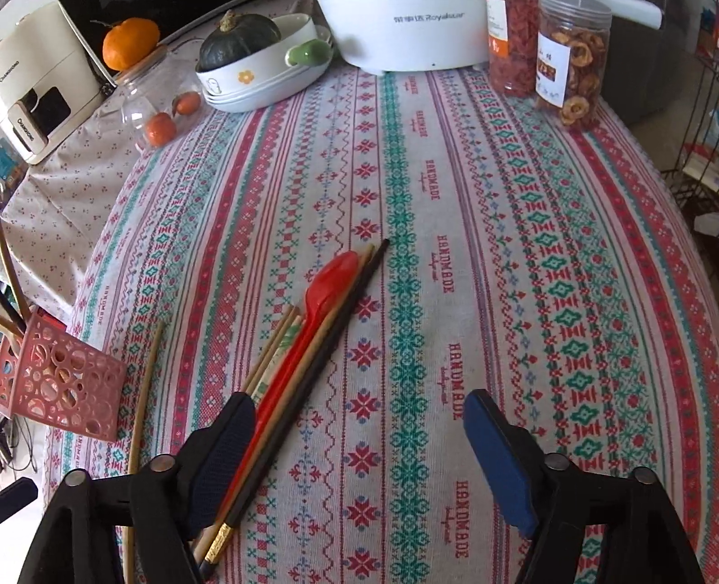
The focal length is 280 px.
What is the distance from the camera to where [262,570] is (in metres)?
0.136

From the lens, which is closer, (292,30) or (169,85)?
(292,30)

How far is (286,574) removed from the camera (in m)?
0.133

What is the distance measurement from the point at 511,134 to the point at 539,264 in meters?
0.128

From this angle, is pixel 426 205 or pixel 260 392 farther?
pixel 426 205

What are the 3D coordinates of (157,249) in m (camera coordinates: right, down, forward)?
(-0.193, -0.049, 0.268)

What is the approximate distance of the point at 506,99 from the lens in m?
0.251

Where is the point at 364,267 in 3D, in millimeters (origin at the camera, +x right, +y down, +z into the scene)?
(2, -21, 204)

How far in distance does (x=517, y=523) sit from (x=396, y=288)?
0.149 metres

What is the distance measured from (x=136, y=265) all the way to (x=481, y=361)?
12.06 inches

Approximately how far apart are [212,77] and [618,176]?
0.406 meters

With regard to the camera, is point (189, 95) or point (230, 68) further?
point (189, 95)

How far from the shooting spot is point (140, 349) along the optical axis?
22.4cm

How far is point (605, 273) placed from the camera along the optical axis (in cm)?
16.4

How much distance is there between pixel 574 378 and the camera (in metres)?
0.146

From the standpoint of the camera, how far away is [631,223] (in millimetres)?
171

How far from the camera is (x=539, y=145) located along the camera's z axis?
0.717 feet
